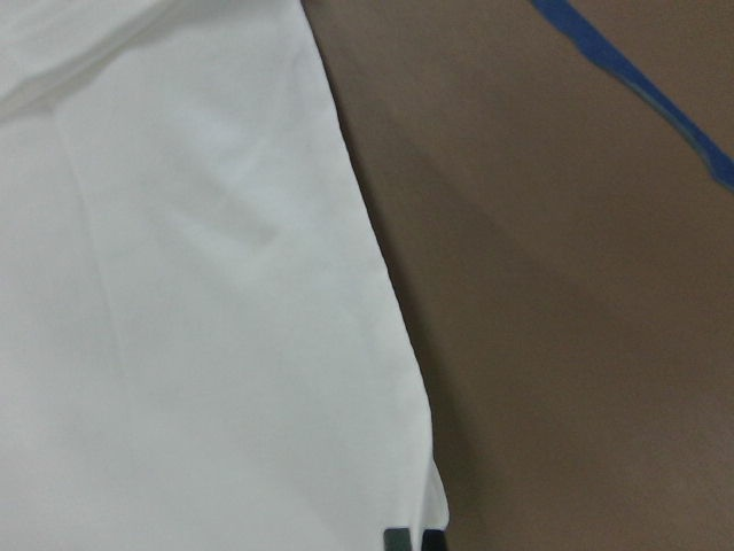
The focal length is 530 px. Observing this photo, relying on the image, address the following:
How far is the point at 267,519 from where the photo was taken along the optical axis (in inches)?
9.05

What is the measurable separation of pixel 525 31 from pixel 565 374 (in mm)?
133

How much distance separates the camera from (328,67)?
21.9 centimetres

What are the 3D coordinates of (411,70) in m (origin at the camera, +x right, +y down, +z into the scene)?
(0.017, -0.081, 0.212)

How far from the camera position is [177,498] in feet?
0.779

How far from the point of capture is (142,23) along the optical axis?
0.234 m

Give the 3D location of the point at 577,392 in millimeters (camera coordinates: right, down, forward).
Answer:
(80, 45, 204)

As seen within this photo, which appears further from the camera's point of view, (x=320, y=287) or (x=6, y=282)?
(x=6, y=282)

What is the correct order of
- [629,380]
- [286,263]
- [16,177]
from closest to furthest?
1. [629,380]
2. [286,263]
3. [16,177]

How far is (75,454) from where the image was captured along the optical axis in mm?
247

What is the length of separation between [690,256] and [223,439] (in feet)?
0.665

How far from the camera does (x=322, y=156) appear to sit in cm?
21.9

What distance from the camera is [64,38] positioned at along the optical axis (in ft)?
0.790

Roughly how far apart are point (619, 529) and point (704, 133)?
0.497 ft

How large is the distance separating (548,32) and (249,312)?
0.164 metres

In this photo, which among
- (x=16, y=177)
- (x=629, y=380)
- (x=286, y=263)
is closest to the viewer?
(x=629, y=380)

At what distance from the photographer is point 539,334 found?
20.6cm

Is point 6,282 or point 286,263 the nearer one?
point 286,263

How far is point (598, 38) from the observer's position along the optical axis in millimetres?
198

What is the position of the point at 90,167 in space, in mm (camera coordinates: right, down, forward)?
(-127, -49, 242)

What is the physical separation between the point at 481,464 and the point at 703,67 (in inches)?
6.73

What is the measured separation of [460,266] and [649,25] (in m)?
0.112

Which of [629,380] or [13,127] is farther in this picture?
[13,127]
